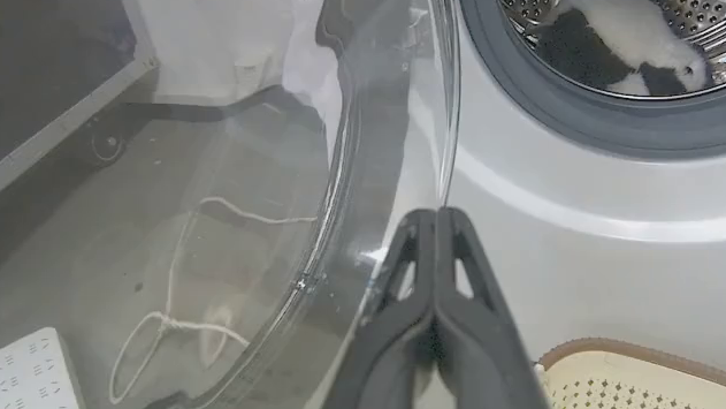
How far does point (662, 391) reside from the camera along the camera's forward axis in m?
0.504

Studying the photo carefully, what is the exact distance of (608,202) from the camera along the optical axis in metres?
0.501

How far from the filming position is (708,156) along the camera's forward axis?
44.4 cm

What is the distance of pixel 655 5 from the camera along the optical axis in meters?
0.621

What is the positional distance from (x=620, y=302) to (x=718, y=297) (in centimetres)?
9.3

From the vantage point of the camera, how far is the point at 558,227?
517 mm

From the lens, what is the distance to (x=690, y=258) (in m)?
0.490

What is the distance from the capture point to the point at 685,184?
18.33 inches

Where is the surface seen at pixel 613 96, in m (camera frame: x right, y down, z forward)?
(0.227, -0.099, 0.486)

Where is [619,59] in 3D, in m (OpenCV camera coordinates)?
(0.287, -0.163, 0.597)

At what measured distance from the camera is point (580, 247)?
0.522 m

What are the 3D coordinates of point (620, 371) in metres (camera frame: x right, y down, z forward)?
(0.246, 0.162, 0.516)

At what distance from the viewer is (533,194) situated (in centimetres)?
52.2
